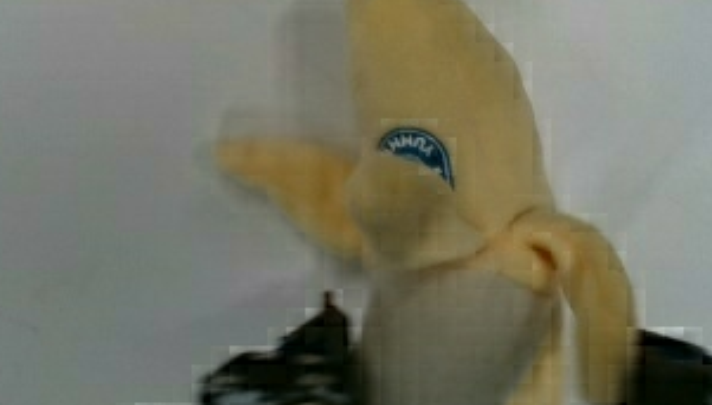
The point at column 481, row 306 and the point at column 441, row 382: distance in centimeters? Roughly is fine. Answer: Roughly 2 centimetres in a straight line.
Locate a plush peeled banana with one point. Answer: column 441, row 226
